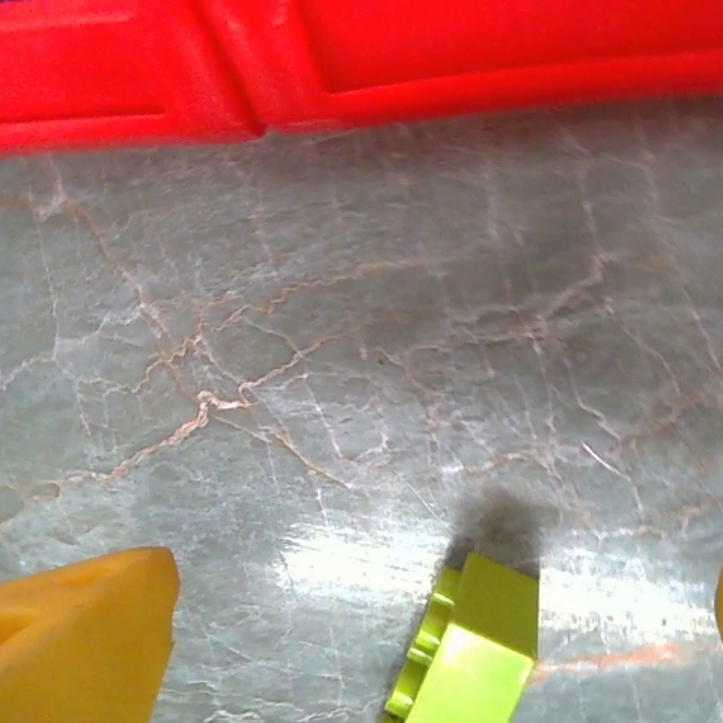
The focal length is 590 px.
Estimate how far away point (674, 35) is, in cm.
9.1
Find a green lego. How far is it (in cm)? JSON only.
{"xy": [473, 654], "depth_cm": 11.7}
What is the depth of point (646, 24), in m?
0.090
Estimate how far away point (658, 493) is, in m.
0.138
